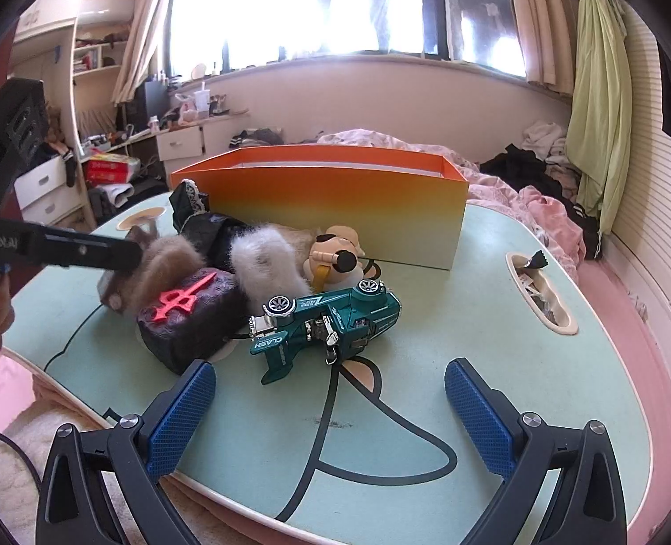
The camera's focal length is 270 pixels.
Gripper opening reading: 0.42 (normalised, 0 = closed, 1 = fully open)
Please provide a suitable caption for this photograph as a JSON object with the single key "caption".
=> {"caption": "Small toys and plush items beside an open box on a pale table in a cluttered bedroom"}
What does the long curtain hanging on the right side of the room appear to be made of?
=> Thin woven fabric.
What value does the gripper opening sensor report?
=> 0.42 (normalised).
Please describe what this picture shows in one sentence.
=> A gripper with two blue-padded fingers faces a pale blue-green table holding an overturned toy car, several plush items, a small figurine and an orange and yellow box, with a cluttered bedroom in the background.
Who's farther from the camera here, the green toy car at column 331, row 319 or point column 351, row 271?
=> point column 351, row 271
